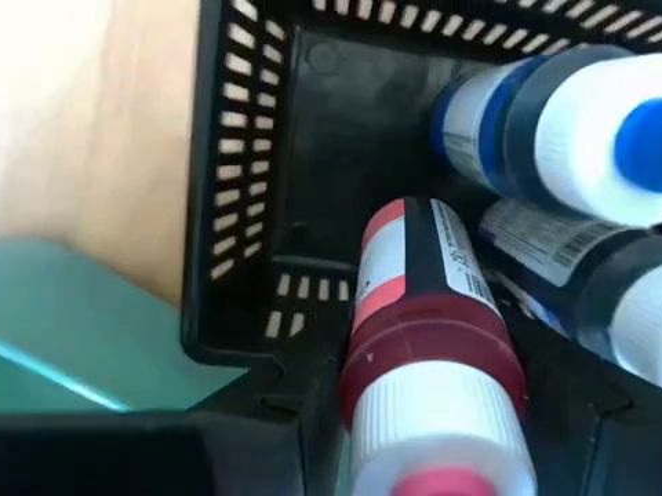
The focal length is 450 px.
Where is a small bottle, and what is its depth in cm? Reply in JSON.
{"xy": [599, 131], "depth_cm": 7.0}
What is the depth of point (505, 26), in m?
0.134
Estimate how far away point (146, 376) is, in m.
0.112
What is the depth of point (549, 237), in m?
0.113
